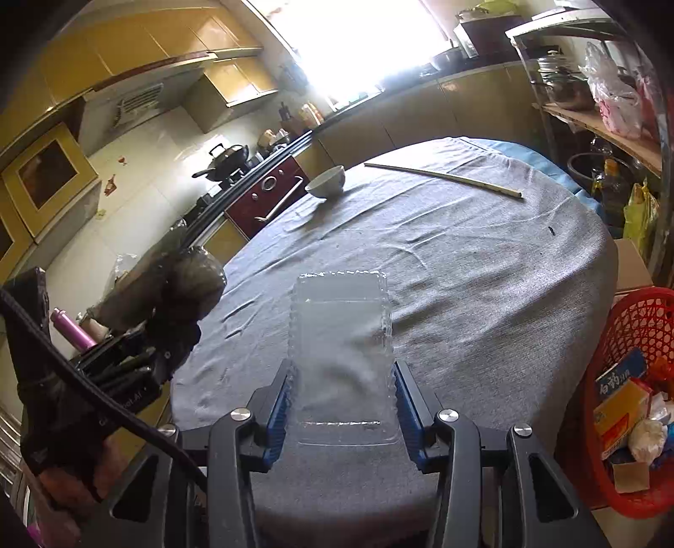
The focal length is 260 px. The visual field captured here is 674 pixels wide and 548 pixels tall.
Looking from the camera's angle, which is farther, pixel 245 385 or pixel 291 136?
pixel 291 136

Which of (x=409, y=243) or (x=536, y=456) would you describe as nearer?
(x=536, y=456)

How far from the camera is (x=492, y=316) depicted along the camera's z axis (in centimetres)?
19.2

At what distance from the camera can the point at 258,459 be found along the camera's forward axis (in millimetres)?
63

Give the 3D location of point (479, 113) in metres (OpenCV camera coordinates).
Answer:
(0.767, -1.020, 1.015)

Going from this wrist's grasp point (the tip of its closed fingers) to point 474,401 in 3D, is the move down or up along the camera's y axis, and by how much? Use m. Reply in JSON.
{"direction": "down", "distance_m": 0.039}

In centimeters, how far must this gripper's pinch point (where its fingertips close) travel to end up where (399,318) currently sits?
13.8

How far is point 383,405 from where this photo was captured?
0.094 metres

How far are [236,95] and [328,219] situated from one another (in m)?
1.517

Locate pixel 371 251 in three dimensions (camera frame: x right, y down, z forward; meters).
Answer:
(0.044, -0.066, 0.367)

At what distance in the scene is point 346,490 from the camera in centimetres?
16.0

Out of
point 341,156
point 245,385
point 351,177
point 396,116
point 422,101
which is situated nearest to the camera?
point 245,385

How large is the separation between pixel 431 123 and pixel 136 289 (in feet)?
5.186

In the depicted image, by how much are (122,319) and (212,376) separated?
11.23 inches

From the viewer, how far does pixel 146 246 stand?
3.469ft

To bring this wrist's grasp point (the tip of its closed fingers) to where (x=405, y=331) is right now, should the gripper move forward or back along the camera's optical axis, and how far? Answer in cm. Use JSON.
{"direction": "forward", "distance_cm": 11.0}

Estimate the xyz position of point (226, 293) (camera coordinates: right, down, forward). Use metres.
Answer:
(-0.286, -0.009, 0.600)

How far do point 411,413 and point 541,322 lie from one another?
0.156 m

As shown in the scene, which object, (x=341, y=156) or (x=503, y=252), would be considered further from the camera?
(x=341, y=156)

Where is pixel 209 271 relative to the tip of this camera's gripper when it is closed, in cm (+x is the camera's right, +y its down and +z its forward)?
(-9.3, -5.4, 3.6)

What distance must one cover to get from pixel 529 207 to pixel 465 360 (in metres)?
0.218

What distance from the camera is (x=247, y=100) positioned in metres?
1.318

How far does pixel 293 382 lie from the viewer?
0.323ft

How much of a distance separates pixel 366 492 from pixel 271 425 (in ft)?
0.444

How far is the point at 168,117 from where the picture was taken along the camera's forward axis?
1111 mm

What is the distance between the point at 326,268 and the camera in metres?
0.405

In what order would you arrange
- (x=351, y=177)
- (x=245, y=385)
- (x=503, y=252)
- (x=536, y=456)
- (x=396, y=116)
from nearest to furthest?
(x=536, y=456) < (x=503, y=252) < (x=245, y=385) < (x=351, y=177) < (x=396, y=116)
